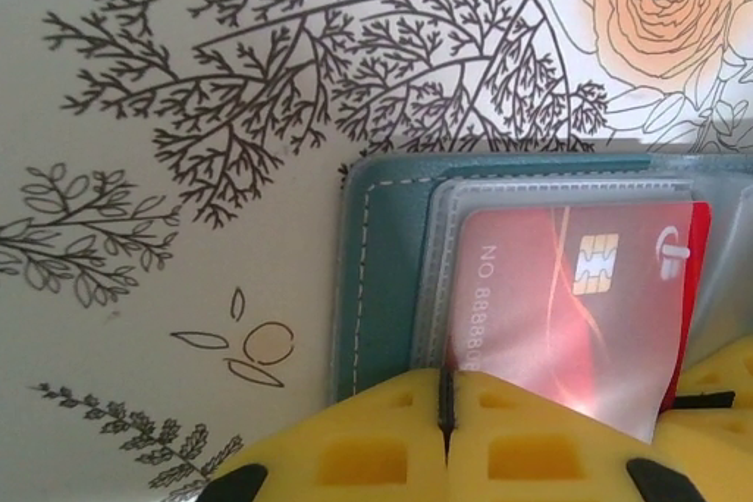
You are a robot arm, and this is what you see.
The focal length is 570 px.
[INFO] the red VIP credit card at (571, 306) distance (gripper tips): 0.026 m.
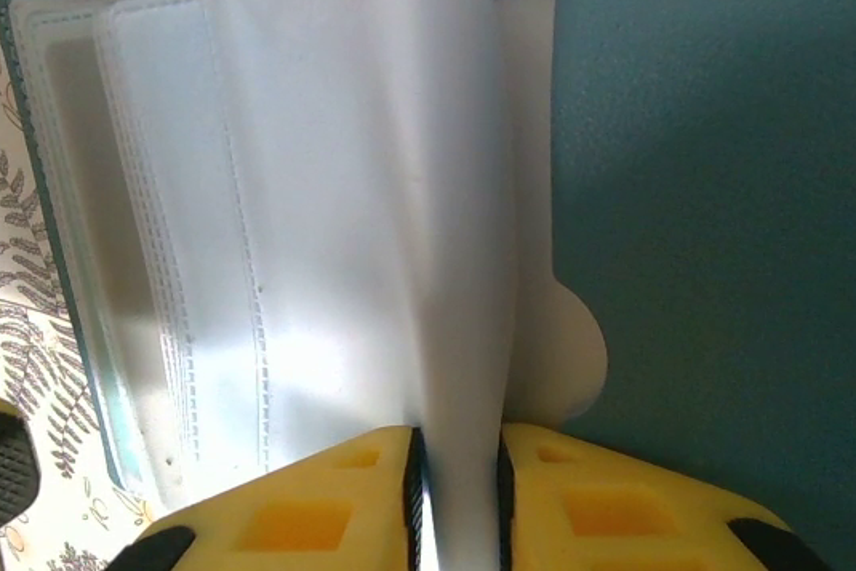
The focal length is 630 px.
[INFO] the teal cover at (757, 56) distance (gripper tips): 0.067 m.
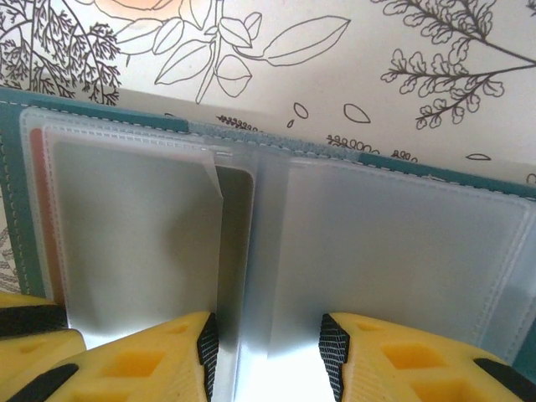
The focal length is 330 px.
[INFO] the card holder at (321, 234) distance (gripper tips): 0.032 m.
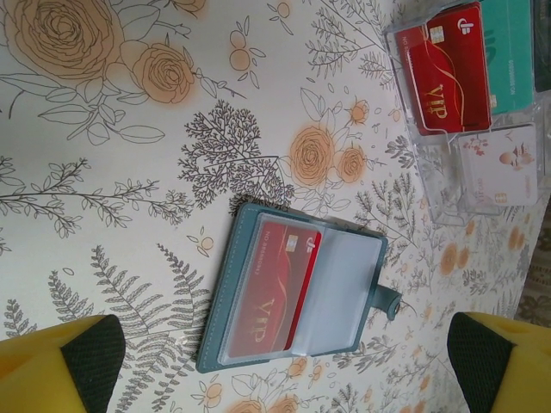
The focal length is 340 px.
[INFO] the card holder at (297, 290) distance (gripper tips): 0.136 m.
